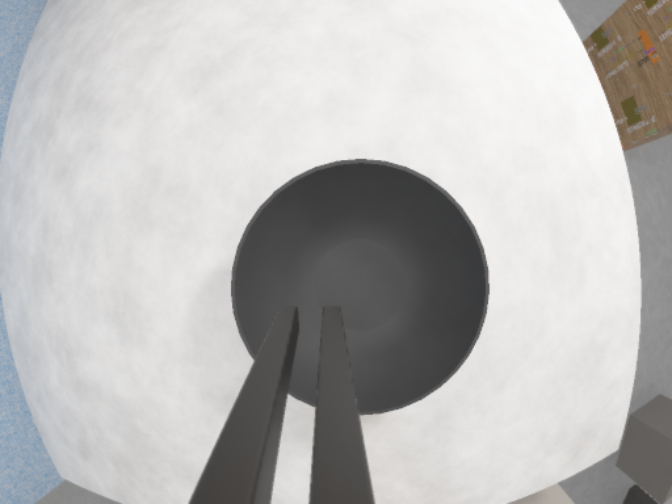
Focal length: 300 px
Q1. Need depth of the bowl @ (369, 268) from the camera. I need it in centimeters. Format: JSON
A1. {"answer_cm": 25.1}

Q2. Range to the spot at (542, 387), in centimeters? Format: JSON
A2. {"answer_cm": 24.4}

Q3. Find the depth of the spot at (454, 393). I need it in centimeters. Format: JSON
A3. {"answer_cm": 25.0}

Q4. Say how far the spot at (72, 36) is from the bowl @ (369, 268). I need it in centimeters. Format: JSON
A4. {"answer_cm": 60.9}

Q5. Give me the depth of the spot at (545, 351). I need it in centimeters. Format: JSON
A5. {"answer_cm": 24.4}

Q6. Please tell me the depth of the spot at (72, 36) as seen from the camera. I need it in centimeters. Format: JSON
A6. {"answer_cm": 28.1}

